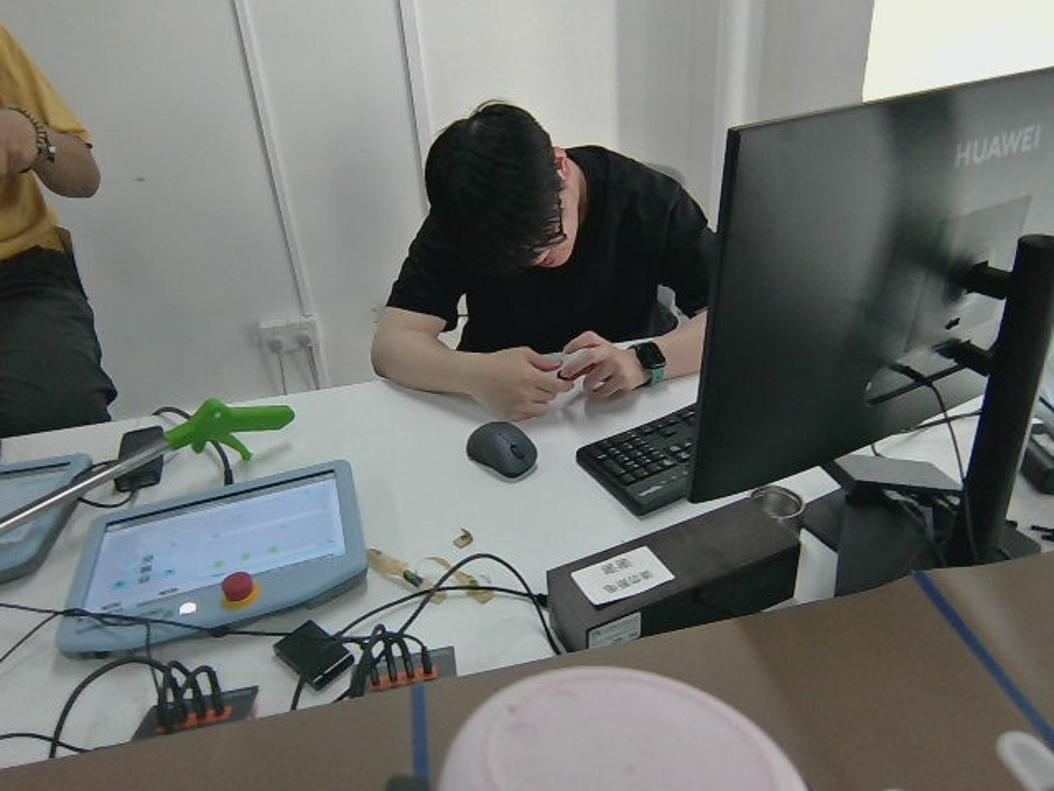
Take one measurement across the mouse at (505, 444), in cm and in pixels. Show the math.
Physical size ≈ 6.5 cm
Endpoints: (492, 469), (516, 426)
Apparent size = √((516 - 492)² + (469 - 426)²) = 49 px
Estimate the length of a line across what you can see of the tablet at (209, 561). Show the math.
Physical size ≈ 29.5 cm
Endpoints: (69, 594), (360, 526)
Apparent size = √((360 - 69)² + (594 - 526)²) = 299 px
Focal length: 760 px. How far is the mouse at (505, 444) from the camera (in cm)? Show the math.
Depth = focal length · physical size / apparent size = 760 · 6.5 / 49 = 100.8 cm
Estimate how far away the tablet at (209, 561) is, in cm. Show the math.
Depth = focal length · physical size / apparent size = 760 · 29.5 / 299 = 75.0 cm
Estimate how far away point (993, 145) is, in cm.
60.2
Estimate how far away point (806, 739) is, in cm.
49.3
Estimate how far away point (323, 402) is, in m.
1.14
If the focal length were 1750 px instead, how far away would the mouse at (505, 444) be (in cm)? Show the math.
Depth = focal length · physical size / apparent size = 1750 · 6.5 / 49 = 232.1 cm
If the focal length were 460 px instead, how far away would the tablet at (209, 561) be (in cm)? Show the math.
Depth = focal length · physical size / apparent size = 460 · 29.5 / 299 = 45.4 cm
